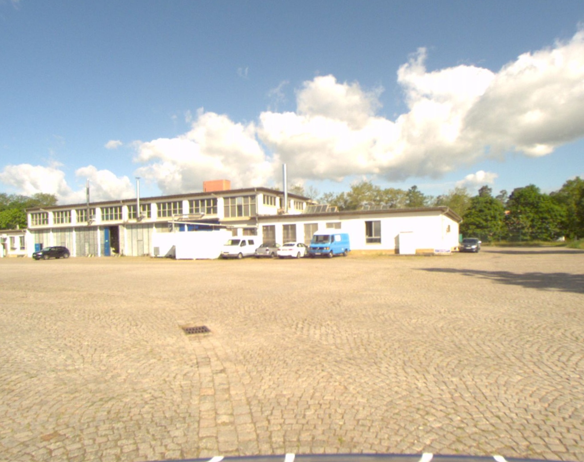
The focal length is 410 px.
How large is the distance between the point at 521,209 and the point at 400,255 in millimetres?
56744

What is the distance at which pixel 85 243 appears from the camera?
56561 mm

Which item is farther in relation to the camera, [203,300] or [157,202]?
[157,202]

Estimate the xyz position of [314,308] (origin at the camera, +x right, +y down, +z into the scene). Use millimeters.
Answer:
(494, 1800, 9307)

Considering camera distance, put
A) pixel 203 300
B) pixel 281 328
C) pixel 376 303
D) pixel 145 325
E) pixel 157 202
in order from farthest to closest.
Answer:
pixel 157 202 > pixel 203 300 > pixel 376 303 > pixel 145 325 > pixel 281 328

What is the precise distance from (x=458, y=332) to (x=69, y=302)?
11356mm

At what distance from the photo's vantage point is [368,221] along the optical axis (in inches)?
1588

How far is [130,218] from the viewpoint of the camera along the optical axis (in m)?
53.1

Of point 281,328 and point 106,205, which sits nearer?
point 281,328

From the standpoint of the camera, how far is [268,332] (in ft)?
24.5

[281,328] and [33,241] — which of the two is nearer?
[281,328]

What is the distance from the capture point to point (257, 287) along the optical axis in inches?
551

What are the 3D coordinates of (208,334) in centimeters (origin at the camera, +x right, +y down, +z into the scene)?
(-164, 203, 782)

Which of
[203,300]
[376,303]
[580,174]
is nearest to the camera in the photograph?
[376,303]

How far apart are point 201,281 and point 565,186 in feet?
261

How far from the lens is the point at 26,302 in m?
12.8

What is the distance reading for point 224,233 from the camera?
39116mm

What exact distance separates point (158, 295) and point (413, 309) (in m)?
8.36

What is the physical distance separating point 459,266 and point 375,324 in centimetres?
1727

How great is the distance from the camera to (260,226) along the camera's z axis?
4373 cm

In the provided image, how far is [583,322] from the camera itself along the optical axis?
7.14 m

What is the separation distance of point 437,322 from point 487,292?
5.41m

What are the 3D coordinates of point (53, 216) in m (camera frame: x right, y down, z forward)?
(-34.91, -2.02, 59.30)
